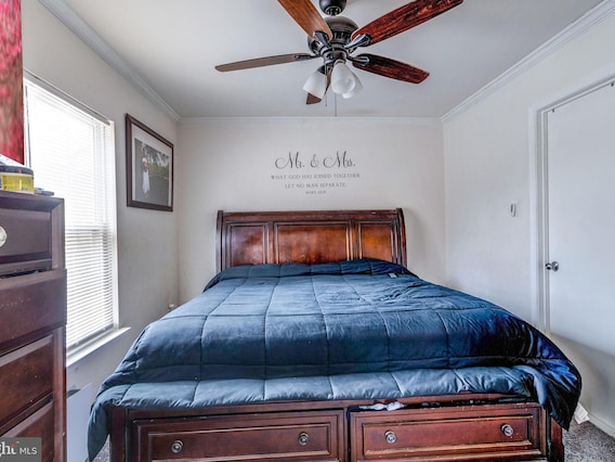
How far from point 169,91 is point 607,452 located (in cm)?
417

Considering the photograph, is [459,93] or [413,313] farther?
[459,93]

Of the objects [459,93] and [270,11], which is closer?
[270,11]

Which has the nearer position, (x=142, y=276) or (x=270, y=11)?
(x=270, y=11)

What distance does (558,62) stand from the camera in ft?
7.26

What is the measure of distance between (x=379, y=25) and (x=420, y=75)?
2.34 ft

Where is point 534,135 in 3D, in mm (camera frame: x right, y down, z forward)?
(1785, -753, 2425)

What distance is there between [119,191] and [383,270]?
99.2 inches

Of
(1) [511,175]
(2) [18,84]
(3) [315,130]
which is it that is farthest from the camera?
(3) [315,130]

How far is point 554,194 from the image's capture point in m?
2.32

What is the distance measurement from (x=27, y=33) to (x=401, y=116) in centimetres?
333

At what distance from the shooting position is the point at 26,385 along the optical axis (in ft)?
2.85

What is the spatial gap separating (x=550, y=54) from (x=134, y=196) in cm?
342

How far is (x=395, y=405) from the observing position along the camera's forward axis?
1.47 meters

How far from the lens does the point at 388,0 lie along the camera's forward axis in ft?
5.89

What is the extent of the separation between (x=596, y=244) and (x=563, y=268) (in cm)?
32

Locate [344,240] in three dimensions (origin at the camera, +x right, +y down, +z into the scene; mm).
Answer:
(432, 106, 3581)

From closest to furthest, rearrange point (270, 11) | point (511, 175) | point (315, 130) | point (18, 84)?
point (18, 84)
point (270, 11)
point (511, 175)
point (315, 130)

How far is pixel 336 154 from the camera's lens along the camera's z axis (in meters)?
3.76

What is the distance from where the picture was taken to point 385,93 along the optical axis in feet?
10.0

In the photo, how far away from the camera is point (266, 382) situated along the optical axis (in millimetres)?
1558

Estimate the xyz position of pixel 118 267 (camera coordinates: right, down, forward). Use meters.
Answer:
(-1.44, 0.28, 2.42)

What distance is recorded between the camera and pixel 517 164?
264cm
